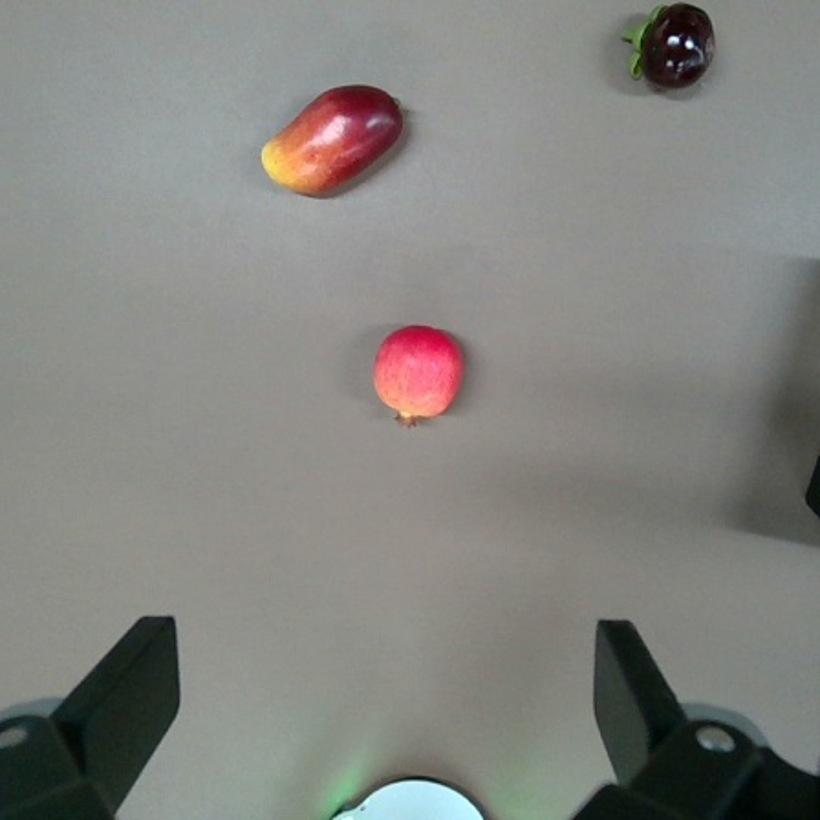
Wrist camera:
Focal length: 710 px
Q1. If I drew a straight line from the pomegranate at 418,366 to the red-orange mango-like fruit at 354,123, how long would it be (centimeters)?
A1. They're about 20.2 cm apart.

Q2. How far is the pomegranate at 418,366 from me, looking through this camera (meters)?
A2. It's roughly 0.585 m from the lens.

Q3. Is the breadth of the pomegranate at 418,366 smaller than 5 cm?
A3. Nope.

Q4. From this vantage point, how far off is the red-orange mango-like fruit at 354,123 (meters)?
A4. Maybe 0.566 m.

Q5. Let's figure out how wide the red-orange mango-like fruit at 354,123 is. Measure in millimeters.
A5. 68 mm or so.

